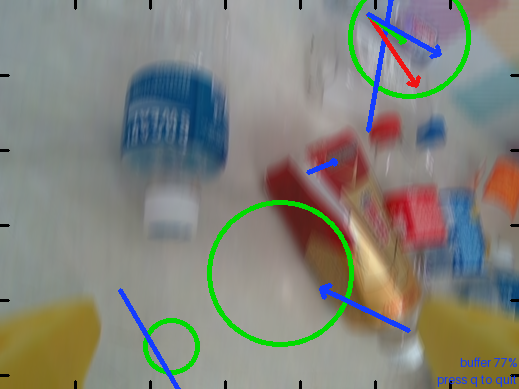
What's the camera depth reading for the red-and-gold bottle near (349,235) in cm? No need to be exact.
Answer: Roughly 22 cm
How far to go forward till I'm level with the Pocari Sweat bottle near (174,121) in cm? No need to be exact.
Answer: Roughly 10 cm
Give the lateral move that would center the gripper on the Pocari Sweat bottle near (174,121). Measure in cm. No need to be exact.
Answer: Left: 4 cm
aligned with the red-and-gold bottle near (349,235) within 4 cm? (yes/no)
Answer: No
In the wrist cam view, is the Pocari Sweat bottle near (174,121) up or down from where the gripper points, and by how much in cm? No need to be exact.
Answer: Up: 3 cm
